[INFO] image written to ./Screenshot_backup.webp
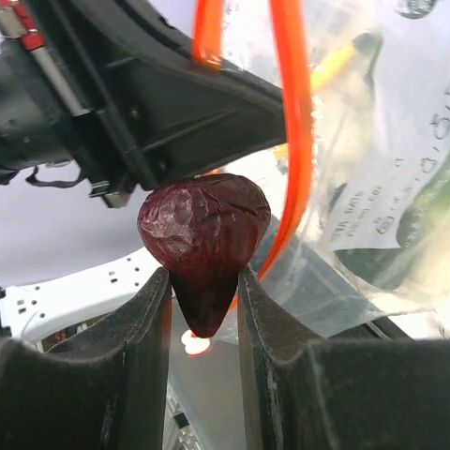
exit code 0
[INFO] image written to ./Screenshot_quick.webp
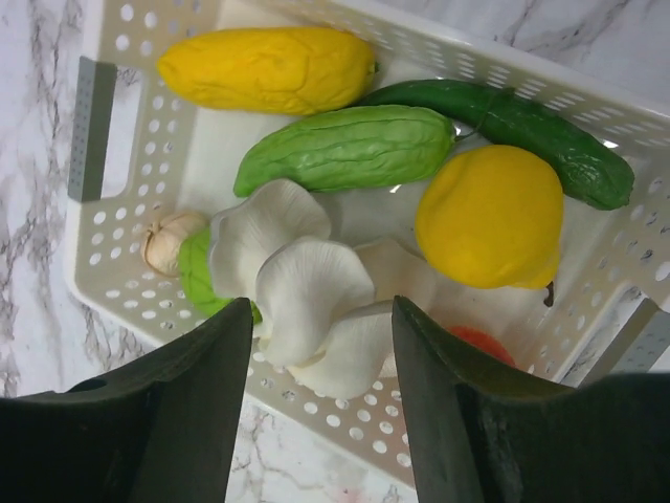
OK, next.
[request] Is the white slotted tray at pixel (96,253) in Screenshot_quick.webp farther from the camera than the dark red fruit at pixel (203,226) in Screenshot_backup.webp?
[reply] Yes.
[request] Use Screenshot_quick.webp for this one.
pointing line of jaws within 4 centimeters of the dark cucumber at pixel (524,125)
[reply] No.
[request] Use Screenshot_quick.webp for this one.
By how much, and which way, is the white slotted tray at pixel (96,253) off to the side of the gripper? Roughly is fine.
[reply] Left 15 centimeters.
